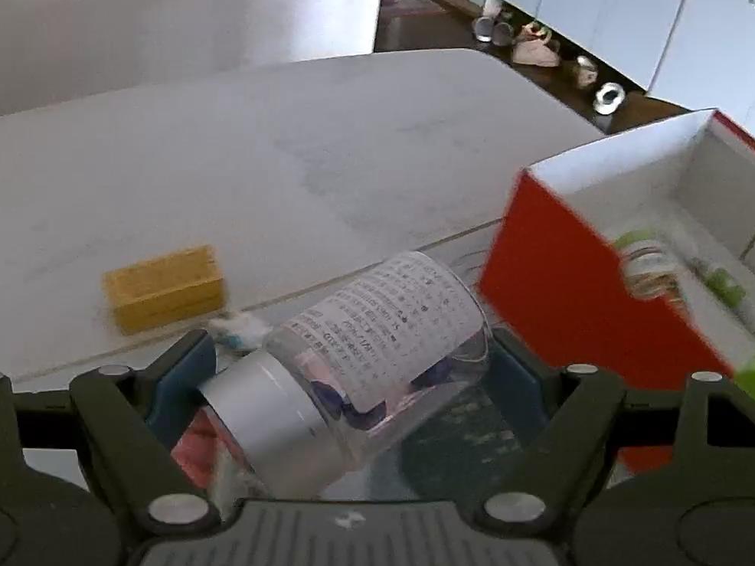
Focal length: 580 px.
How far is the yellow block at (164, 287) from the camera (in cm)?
35.7
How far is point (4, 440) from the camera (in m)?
0.07
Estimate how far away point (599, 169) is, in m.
0.39
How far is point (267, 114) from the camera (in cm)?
53.3
